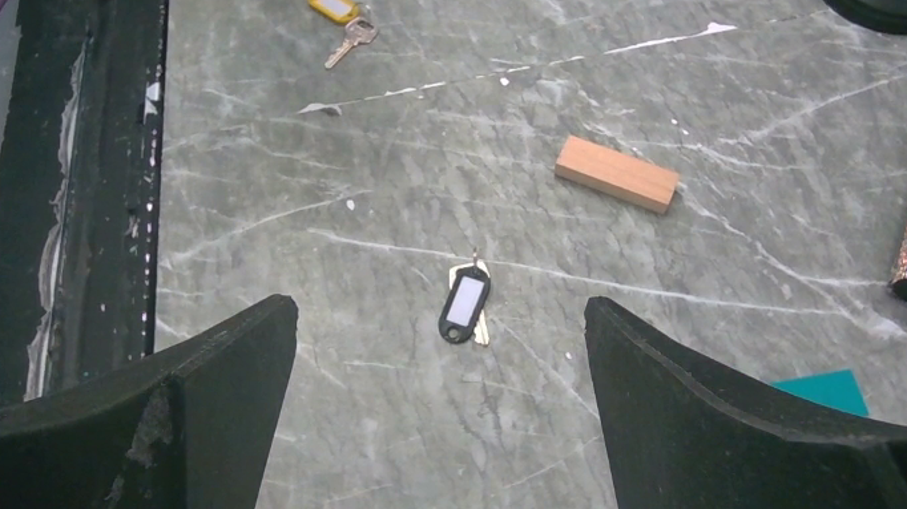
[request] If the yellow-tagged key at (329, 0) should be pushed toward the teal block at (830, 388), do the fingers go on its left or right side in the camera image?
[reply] left
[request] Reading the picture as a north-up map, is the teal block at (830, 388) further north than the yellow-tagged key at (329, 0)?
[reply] no
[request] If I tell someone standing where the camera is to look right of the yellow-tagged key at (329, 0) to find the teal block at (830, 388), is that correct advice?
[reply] yes
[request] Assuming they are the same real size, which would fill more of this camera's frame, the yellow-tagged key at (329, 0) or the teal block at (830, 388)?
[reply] the teal block
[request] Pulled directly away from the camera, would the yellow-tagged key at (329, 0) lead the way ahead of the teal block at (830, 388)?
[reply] yes
